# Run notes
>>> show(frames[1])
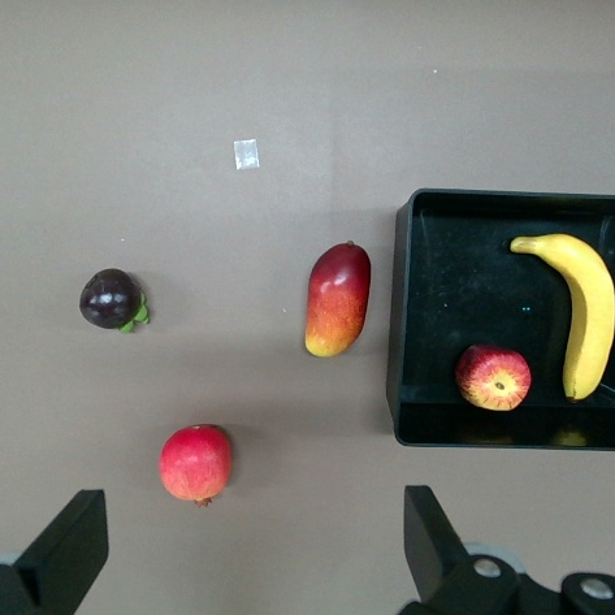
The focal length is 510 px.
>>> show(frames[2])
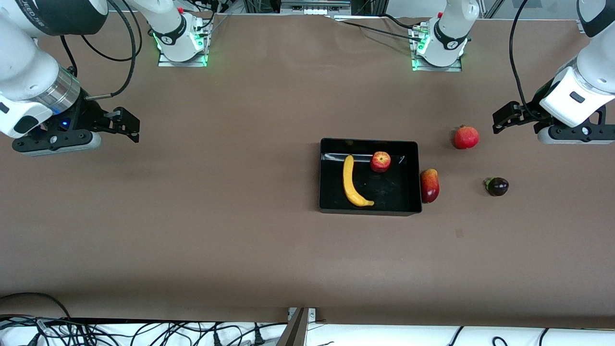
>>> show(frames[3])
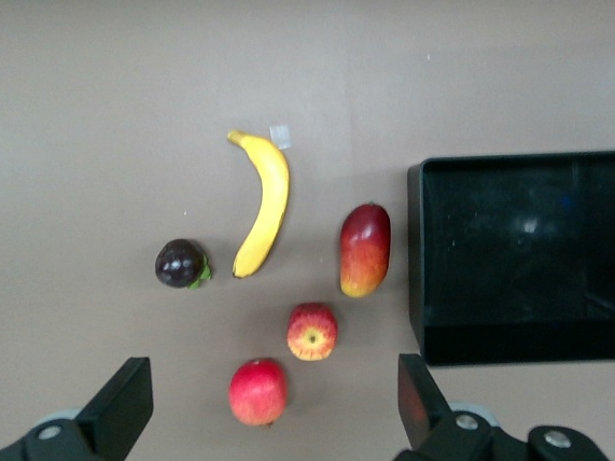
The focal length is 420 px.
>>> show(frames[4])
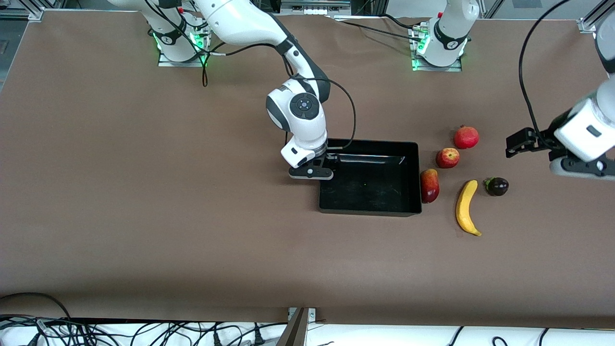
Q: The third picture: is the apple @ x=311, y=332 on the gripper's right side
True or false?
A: True.
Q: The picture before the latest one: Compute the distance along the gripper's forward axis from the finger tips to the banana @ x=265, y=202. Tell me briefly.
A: Around 36.5 cm to go.
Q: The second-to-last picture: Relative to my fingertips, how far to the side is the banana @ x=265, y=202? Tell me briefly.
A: For the banana @ x=265, y=202: 3.8 cm left.
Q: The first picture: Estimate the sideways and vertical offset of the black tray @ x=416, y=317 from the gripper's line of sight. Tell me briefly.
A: 15.1 cm right and 1.7 cm up to line up with the black tray @ x=416, y=317.
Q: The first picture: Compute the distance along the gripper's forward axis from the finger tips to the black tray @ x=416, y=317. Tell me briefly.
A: Estimated 40.1 cm.
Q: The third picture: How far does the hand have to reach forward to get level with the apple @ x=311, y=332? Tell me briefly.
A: 33.9 cm forward.
